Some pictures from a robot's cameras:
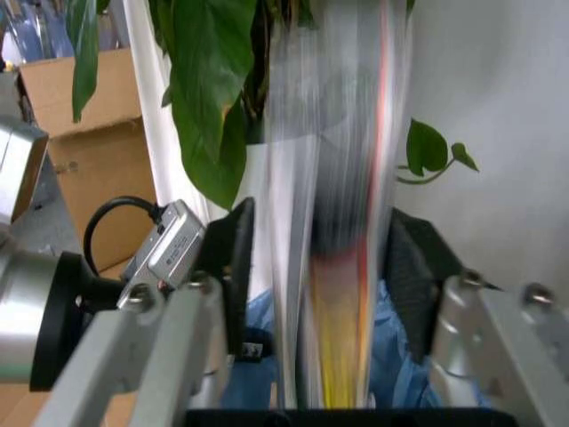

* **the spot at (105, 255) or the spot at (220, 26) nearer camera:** spot at (220, 26)
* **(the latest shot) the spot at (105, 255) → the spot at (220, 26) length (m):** 0.98
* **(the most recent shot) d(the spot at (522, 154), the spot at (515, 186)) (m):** 0.06
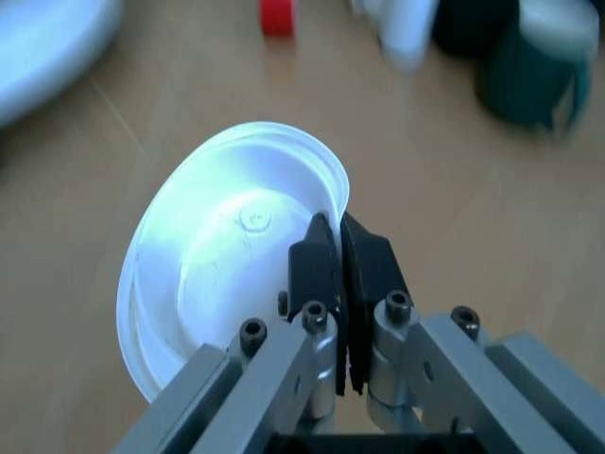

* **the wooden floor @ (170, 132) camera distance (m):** 0.39
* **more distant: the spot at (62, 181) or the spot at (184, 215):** spot at (62, 181)
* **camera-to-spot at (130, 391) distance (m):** 0.25
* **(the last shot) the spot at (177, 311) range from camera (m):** 0.15
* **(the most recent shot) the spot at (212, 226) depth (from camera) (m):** 0.16
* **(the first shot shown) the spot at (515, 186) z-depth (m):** 0.64
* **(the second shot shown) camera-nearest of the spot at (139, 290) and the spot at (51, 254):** spot at (139, 290)
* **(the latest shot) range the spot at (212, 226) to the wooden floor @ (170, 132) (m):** 0.28
